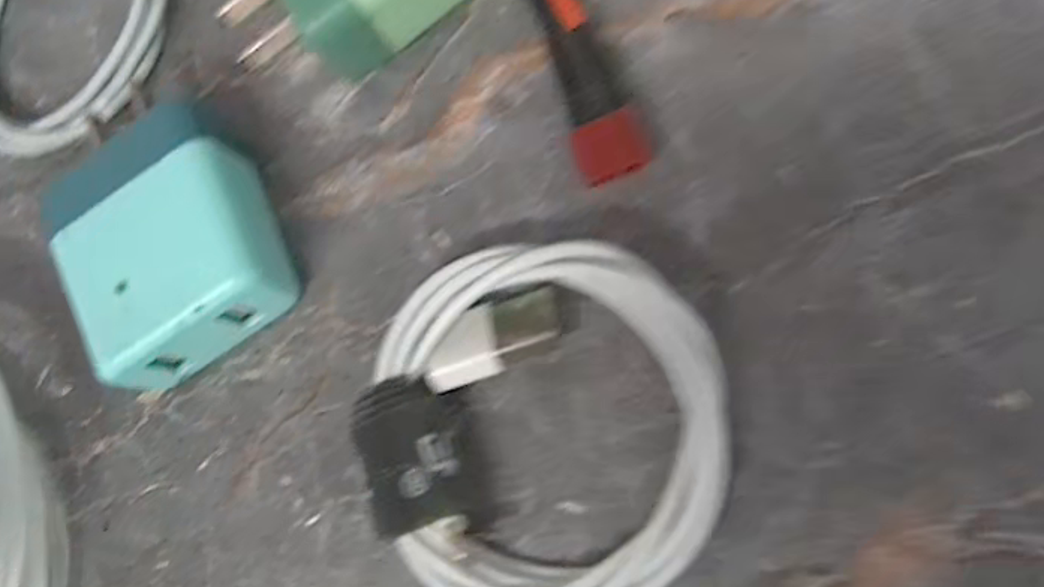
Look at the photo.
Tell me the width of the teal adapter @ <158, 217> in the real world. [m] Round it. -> roughly 0.05 m
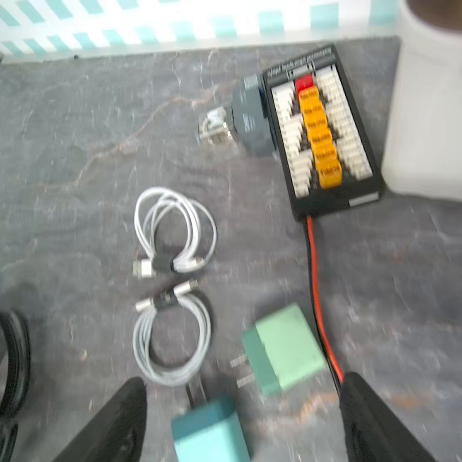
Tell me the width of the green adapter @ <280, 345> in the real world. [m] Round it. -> roughly 0.05 m
